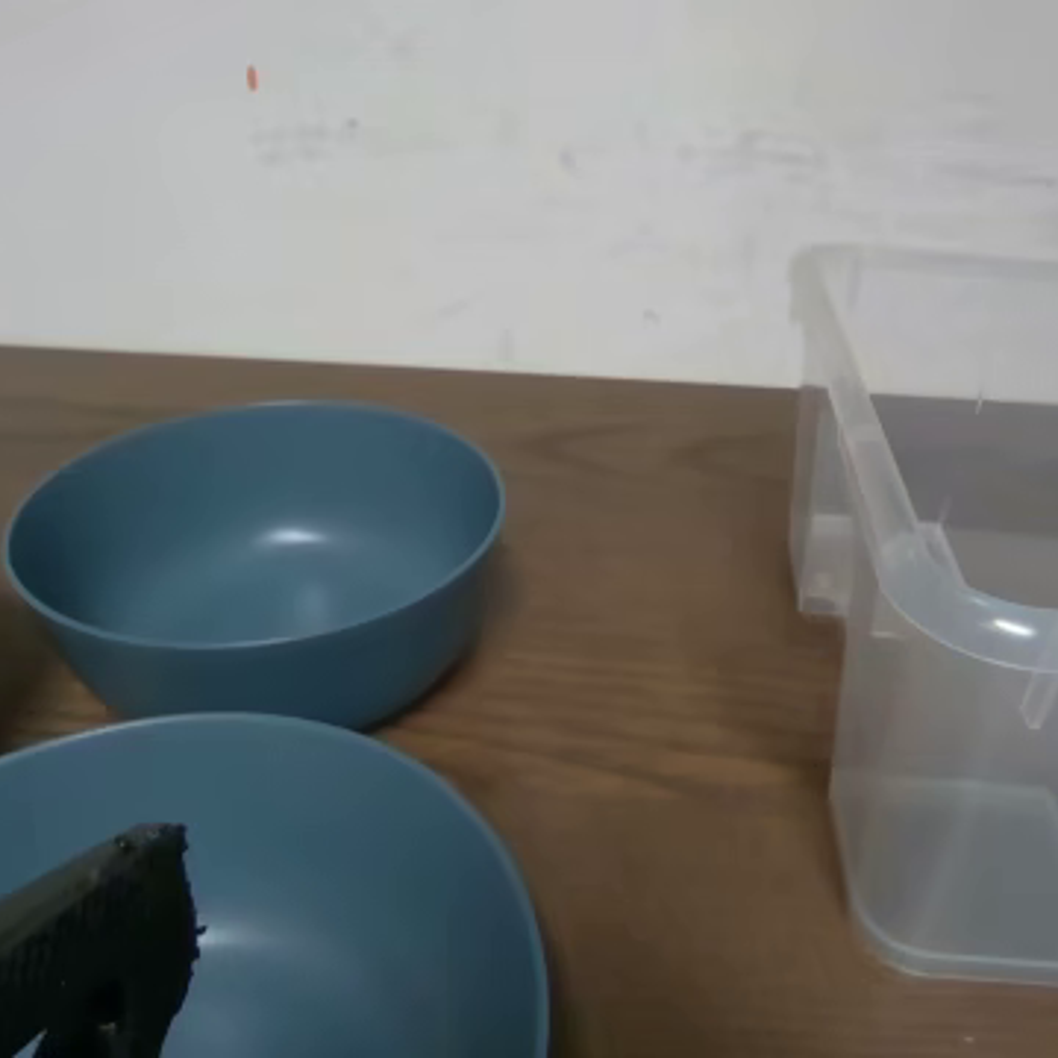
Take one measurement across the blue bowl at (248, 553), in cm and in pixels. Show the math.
True span ≈ 15.4 cm
Opposite edges: (6, 550), (482, 569)
Span in pixels = √((482 − 6)² + (569 − 550)²) = 476 px
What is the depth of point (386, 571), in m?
0.401
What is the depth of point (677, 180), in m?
0.540
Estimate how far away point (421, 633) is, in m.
0.312
